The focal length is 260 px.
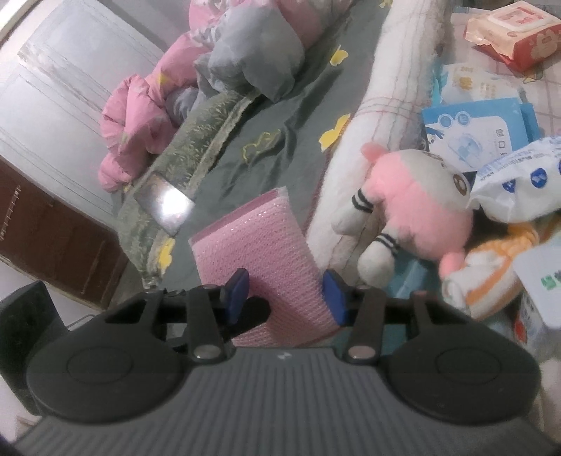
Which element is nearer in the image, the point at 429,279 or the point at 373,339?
the point at 373,339

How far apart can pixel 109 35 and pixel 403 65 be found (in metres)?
3.099

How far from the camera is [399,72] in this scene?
0.842 ft

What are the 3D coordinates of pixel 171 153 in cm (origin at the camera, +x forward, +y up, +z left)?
(53.8, 13.9, 25.8)

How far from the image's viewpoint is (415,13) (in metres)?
0.301

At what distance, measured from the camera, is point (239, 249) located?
138 millimetres

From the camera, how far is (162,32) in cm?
254.6

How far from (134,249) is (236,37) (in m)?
0.487

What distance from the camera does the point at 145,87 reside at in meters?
0.900

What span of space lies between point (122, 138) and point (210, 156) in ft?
1.965

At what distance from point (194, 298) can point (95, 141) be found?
2849 mm

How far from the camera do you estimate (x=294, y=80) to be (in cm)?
50.9

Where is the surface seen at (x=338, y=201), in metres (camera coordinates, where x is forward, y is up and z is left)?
(0.218, 0.012, -0.044)

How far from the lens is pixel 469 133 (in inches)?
8.16

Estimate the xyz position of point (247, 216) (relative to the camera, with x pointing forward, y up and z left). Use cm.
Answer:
(13.9, 0.0, 2.1)

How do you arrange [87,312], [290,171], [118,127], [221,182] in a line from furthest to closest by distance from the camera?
[87,312]
[118,127]
[221,182]
[290,171]

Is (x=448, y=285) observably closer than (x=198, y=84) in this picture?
Yes

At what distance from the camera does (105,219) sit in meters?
2.303

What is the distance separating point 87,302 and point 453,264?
3.241 m

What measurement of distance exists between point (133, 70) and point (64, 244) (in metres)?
1.959

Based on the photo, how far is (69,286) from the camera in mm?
2022

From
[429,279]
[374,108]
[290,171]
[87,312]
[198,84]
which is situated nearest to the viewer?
[429,279]

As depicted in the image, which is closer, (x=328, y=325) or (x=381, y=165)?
(x=328, y=325)
